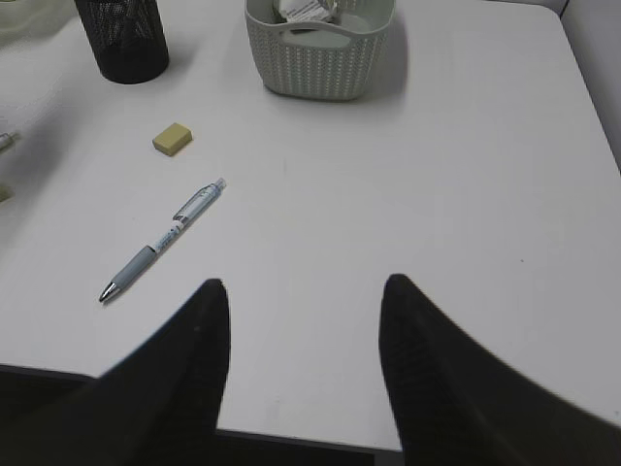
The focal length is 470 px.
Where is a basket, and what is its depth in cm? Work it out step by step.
Location: (313, 58)
Edge pixels: (252, 50), (382, 50)
Span in the image = 382 − 252 = 130 px
Actual span ≈ 12.9 cm
Depth = focal length × actual span ÷ span in the image = 470 × 12.9 ÷ 130 = 46.6 cm
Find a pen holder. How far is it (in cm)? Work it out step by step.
Location: (123, 28)
Edge pixels: (91, 45), (162, 27)
Span in the image = √((162 − 91)² + (45 − 27)²) = 73 px
Actual span ≈ 7.5 cm
Depth = focal length × actual span ÷ span in the image = 470 × 7.5 ÷ 73 = 48.3 cm
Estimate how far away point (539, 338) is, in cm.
35.9
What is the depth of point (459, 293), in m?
0.379
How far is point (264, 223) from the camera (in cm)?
41.4
